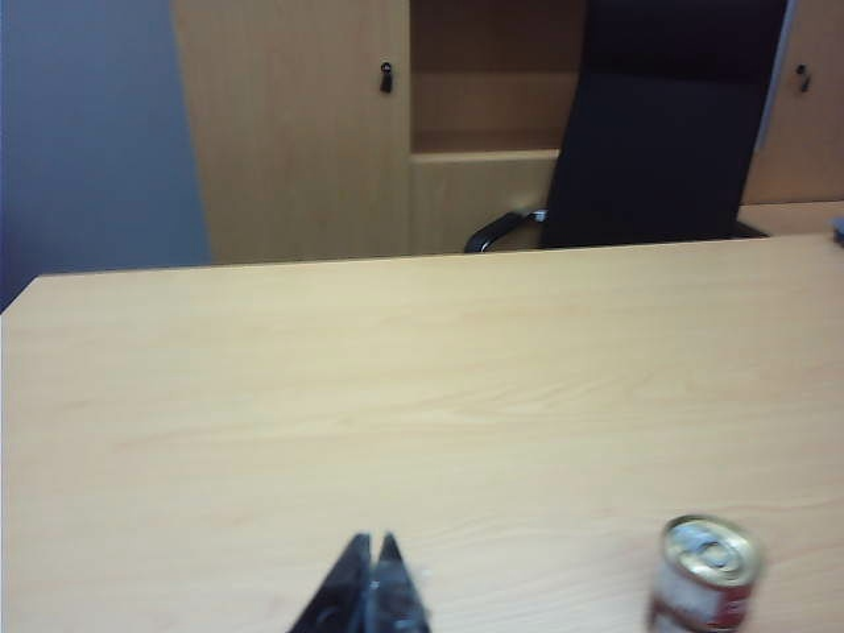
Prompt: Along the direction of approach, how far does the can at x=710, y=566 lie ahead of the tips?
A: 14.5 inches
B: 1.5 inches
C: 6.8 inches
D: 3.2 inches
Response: C

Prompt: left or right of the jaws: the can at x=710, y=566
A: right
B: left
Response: A

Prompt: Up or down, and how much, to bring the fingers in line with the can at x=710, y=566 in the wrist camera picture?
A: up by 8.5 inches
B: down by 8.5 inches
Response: B

